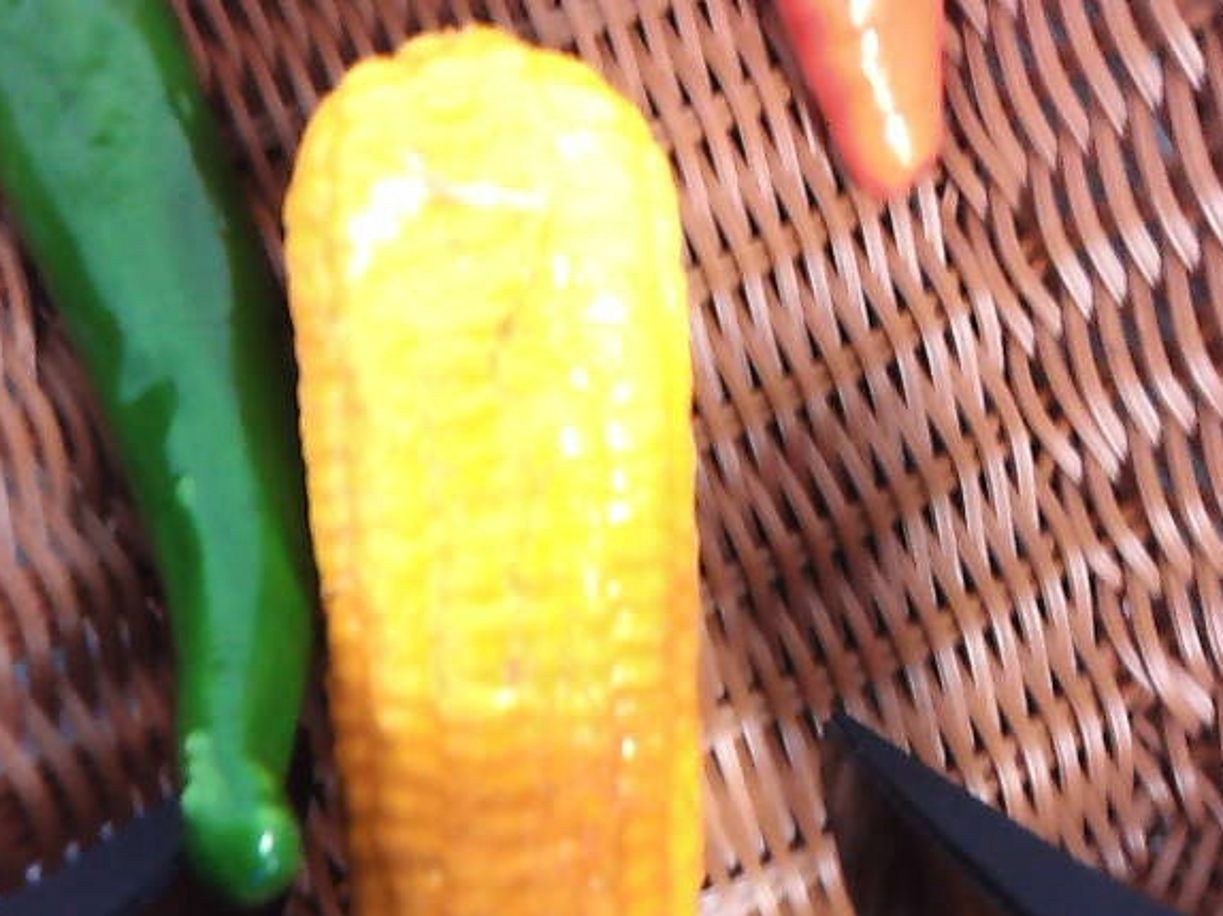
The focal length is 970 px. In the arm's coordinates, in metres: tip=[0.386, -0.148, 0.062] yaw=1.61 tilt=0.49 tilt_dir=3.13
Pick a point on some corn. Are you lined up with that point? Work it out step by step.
Corn: pixel (499, 533)
Going straight down, the gripper lands at: (577, 744)
Offset right in the image ≈ -0.009 m
Offset up in the image ≈ 0.024 m
Image right, in the arm's axes = (cos(yaw), sin(yaw)) = (cos(1.61), sin(1.61)) = (-0.039, 0.999)
Image up, in the arm's axes = (-sin(yaw), cos(yaw)) = (-0.999, -0.039)
Move = offset right * image right + offset up * image up = -0.009 * (-0.039, 0.999) + 0.024 * (-0.999, -0.039) = (-0.024, -0.010) m
Target = tip + move = (0.386, -0.148) + (-0.024, -0.010) = (0.362, -0.158) m
Distance to move = sqrt((-0.024)^2 + (-0.010)^2) = 0.026 m
Lined up (within 0.02 m)? 0.026 >= 0.02, so no
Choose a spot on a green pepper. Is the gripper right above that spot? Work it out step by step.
Green pepper: pixel (148, 407)
Going straight down, the gripper lands at: (577, 744)
Offset right in the image ≈ -0.050 m
Offset up in the image ≈ 0.040 m
Image right, in the arm's axes = (cos(yaw), sin(yaw)) = (cos(1.61), sin(1.61)) = (-0.039, 0.999)
Image up, in the arm's axes = (-sin(yaw), cos(yaw)) = (-0.999, -0.039)
Move = offset right * image right + offset up * image up = -0.050 * (-0.039, 0.999) + 0.040 * (-0.999, -0.039) = (-0.038, -0.052) m
Target = tip + move = (0.386, -0.148) + (-0.038, -0.052) = (0.348, -0.200) m
Distance to move = sqrt((-0.038)^2 + (-0.052)^2) = 0.064 m
Lined up (within 0.02 m)? 0.064 >= 0.02, so no
